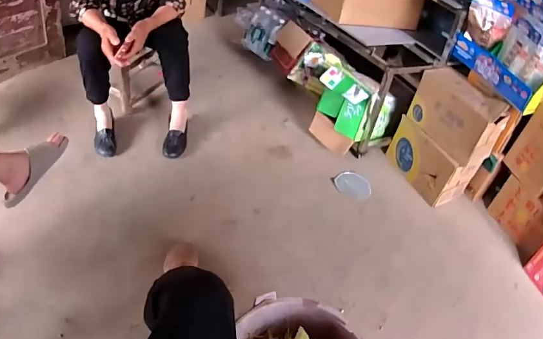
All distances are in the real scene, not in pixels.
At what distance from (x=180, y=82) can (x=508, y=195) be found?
153.5 centimetres

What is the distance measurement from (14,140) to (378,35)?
5.277ft

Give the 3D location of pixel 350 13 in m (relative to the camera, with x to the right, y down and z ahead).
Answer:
(0.358, -0.679, 1.630)

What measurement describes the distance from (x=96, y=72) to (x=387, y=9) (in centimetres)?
125.5

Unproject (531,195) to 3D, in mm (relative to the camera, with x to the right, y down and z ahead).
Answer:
(1172, 114, 1503)

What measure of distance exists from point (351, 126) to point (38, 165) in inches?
47.13

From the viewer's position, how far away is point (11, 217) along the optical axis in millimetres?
1127

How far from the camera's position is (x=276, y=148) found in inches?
65.19

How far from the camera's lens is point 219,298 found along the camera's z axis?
642 mm

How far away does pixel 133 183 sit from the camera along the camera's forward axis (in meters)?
1.355

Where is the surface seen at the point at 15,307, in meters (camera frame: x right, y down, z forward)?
(-0.728, 0.405, 0.923)

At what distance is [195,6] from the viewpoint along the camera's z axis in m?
2.399

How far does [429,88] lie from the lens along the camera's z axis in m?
1.542

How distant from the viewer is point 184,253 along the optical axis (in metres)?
1.164

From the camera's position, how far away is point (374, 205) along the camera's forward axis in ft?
4.962

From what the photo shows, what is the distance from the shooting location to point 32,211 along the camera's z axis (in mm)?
1174
